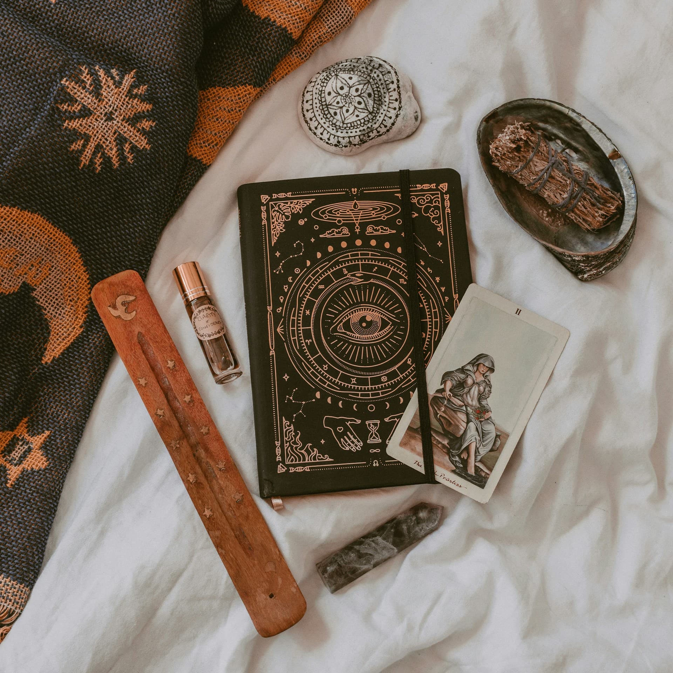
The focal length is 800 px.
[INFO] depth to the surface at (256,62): 20.3 inches
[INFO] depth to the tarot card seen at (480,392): 20.7 inches
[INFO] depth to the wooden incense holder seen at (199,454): 20.1 inches
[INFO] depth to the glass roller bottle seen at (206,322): 20.1 inches
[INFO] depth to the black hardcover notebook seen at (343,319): 20.7 inches
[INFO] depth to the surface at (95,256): 19.8 inches
